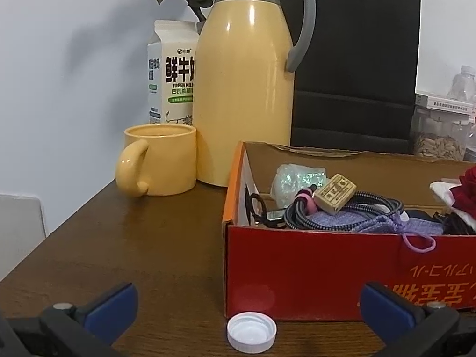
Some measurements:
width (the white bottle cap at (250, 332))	0.030 m
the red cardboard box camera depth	0.205 m
